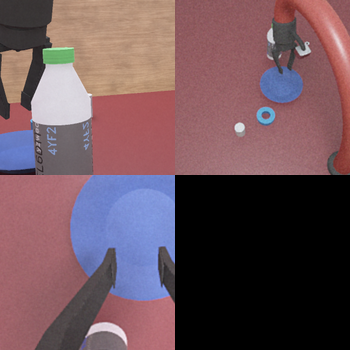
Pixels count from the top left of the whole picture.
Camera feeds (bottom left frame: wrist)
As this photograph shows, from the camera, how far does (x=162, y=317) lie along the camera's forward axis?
0.785 feet

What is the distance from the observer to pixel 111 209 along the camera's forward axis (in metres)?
0.20

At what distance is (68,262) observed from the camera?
23.3 cm

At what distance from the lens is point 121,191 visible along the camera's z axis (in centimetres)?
19.0

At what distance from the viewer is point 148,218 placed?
0.20m

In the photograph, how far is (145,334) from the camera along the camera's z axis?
0.25 meters

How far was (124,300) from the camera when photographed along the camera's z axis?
0.784ft

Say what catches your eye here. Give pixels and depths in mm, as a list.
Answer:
- plate [145, 221]: 198 mm

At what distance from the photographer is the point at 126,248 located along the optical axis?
212 mm
